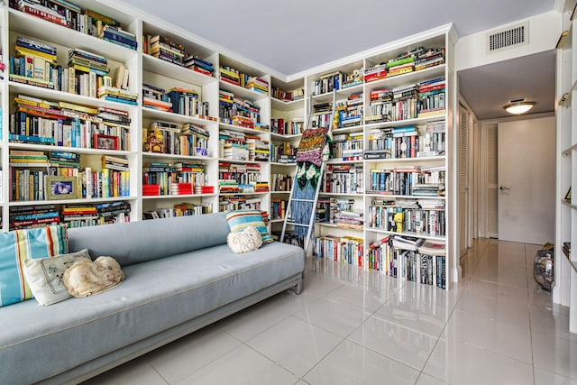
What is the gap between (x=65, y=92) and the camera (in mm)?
2176

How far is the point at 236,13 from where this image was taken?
2.49 m

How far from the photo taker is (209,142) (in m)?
3.25

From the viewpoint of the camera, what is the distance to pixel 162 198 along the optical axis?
302 cm

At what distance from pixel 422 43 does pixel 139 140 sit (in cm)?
303

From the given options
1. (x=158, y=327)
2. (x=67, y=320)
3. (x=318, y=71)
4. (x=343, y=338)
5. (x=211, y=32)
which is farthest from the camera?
(x=318, y=71)

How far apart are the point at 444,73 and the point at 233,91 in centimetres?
243

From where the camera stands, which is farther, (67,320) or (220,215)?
(220,215)

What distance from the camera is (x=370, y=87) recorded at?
336cm

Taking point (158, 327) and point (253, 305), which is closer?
point (158, 327)

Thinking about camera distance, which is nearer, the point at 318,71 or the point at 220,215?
the point at 220,215

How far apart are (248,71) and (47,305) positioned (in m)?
3.26

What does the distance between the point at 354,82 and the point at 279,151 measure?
4.63 ft

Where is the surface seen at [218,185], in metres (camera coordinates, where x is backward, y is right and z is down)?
(-3.21, -0.81, -0.08)

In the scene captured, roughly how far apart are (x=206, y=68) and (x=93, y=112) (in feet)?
4.02

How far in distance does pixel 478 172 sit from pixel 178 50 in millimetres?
5200

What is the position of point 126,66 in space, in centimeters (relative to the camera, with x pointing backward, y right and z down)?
(-266, -155, -121)

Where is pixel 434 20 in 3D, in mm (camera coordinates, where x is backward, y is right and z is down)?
(-2582, 1351, -1597)

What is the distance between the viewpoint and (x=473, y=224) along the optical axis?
4848 millimetres

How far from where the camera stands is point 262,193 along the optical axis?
3855mm

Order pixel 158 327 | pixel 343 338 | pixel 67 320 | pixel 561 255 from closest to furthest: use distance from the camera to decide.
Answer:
pixel 67 320, pixel 158 327, pixel 343 338, pixel 561 255

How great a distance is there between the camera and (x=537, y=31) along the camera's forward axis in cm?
248

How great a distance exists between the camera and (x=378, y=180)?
334cm
